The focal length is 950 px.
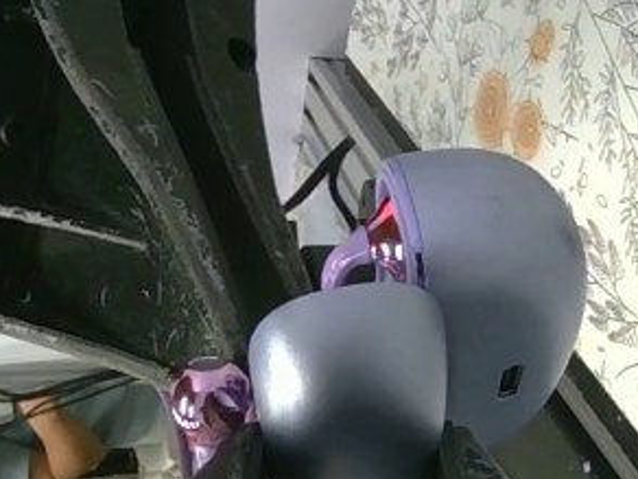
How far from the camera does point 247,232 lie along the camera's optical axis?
0.18m

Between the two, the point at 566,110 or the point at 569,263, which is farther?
the point at 566,110

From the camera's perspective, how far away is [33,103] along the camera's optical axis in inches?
7.89

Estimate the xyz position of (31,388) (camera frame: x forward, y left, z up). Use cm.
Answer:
(86.9, 26.3, -13.8)

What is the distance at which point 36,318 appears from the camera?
194 millimetres

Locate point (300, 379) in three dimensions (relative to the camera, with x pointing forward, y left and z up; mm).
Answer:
(117, 2, -18)

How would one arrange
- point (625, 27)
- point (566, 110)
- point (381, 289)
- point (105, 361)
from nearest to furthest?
1. point (381, 289)
2. point (105, 361)
3. point (625, 27)
4. point (566, 110)

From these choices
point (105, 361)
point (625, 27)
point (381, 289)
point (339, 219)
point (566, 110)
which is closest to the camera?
point (381, 289)

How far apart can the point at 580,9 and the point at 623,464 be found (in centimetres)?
18.4

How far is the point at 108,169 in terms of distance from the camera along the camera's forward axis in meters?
0.19

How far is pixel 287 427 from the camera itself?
0.12 meters

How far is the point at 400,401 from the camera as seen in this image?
117 millimetres

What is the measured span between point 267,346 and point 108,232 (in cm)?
7.0

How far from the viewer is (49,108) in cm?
20.1

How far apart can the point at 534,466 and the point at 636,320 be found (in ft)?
0.34

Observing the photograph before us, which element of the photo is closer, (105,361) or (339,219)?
(105,361)

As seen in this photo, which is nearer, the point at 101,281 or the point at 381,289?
the point at 381,289

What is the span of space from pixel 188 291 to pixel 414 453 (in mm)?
60

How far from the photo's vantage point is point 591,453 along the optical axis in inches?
14.60

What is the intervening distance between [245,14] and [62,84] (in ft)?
0.14

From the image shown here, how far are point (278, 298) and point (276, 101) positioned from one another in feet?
2.20

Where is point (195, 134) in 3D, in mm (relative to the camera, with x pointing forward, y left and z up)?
(192, 24, 20)

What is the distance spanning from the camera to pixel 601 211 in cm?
37.0
